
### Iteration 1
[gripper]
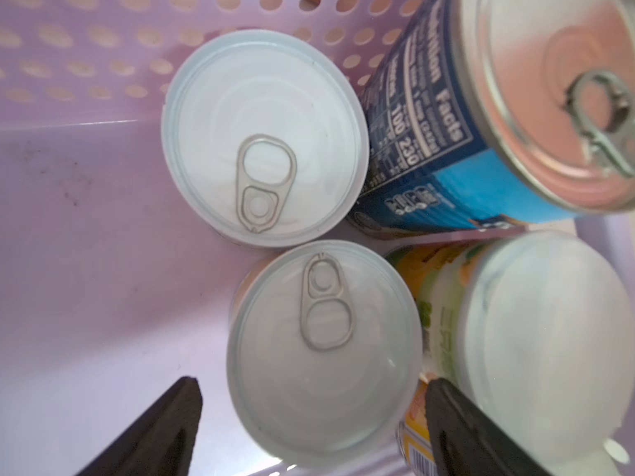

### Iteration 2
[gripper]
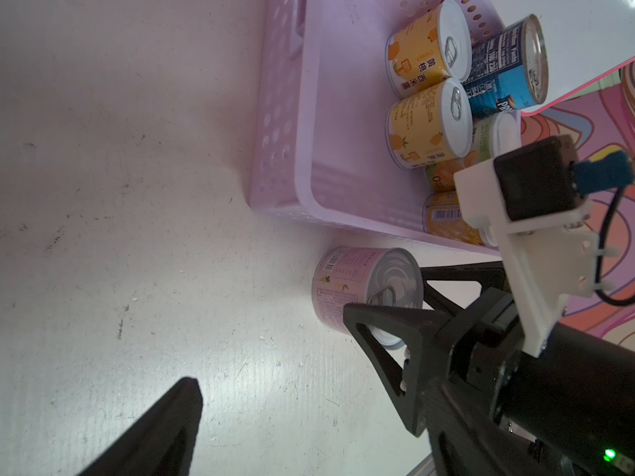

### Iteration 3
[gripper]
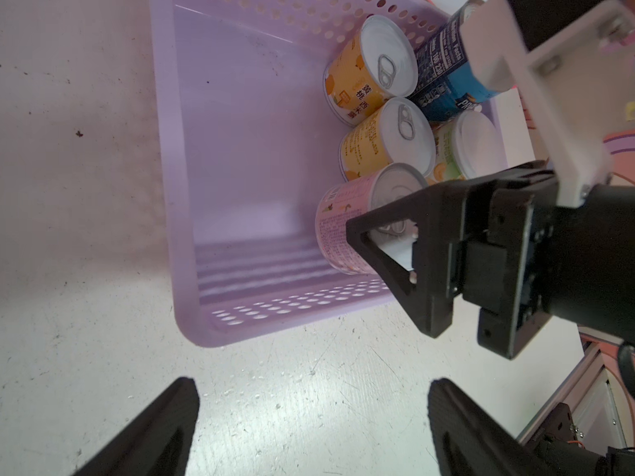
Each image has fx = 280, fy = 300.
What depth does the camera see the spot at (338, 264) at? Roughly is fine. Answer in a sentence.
From where the picture was taken, the spot at (338, 264) is about 9 in away.

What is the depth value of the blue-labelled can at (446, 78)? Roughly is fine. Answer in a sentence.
The z-distance from the camera to the blue-labelled can at (446, 78) is 11 in.

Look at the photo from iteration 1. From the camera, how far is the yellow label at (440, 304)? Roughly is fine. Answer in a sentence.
From the lens, the yellow label at (440, 304) is about 4 in away.

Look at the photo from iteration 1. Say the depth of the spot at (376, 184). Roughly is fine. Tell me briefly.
The depth at the spot at (376, 184) is 5 in.

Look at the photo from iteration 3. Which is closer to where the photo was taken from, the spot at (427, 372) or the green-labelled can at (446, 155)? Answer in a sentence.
Of the green-labelled can at (446, 155) and the spot at (427, 372), the one nearer the lens is the green-labelled can at (446, 155).

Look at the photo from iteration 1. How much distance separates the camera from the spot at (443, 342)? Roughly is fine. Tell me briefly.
The spot at (443, 342) sits 4 in from the camera.

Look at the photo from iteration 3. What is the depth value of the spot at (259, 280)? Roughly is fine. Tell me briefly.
The spot at (259, 280) is at a depth of 9 in.

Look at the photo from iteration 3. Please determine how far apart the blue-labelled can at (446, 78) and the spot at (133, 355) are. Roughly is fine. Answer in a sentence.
In the real scene, the blue-labelled can at (446, 78) and the spot at (133, 355) are separated by 13 in, point to point.

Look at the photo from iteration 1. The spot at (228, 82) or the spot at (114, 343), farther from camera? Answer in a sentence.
As for the spot at (228, 82) and the spot at (114, 343), the farther away is the spot at (114, 343).

